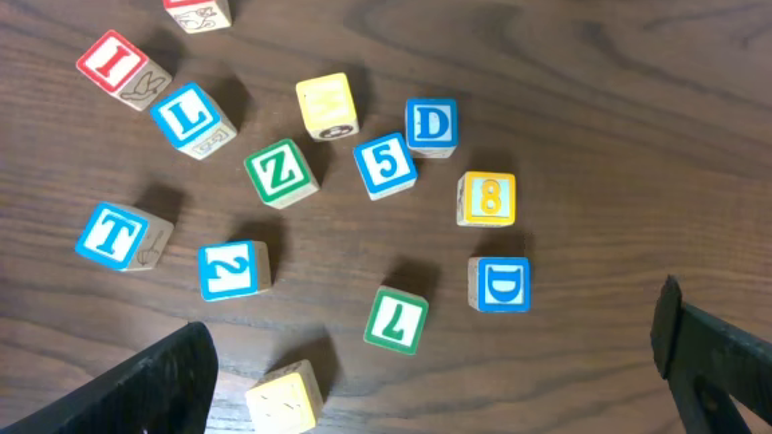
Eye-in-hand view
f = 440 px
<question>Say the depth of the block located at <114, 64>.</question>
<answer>~249 mm</answer>
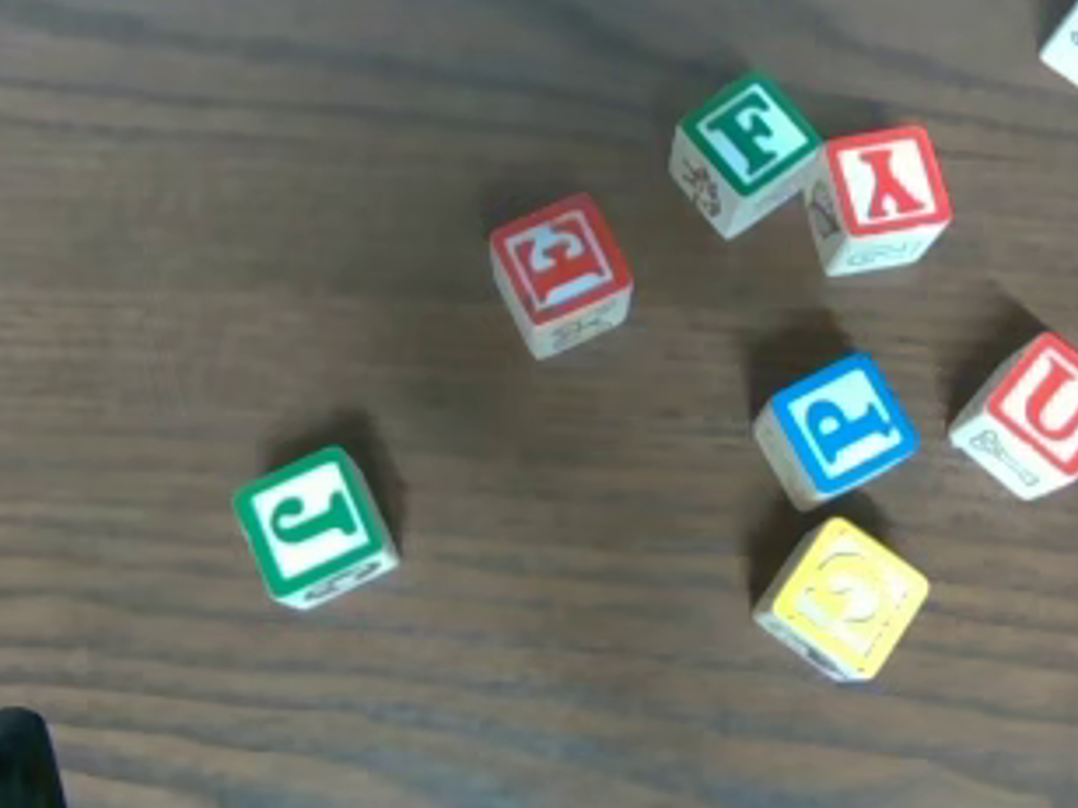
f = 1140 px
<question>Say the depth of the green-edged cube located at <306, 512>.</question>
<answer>~284 mm</answer>
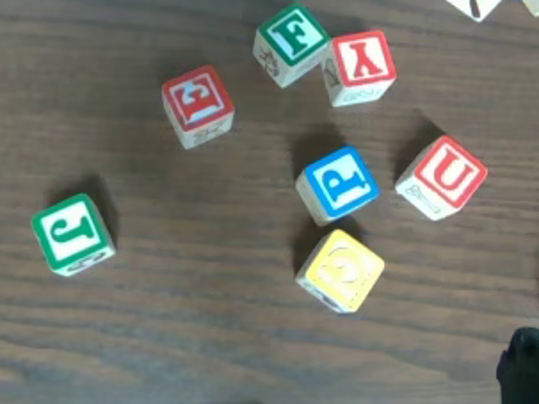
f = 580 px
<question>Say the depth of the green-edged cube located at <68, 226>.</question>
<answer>~284 mm</answer>
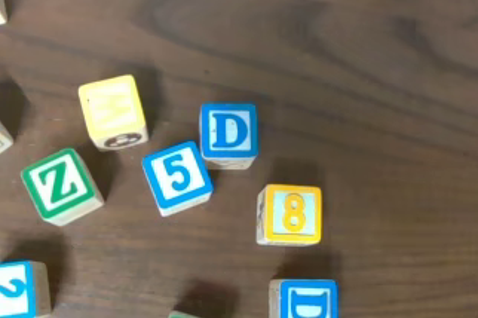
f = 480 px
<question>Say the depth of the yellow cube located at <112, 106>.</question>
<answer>~259 mm</answer>
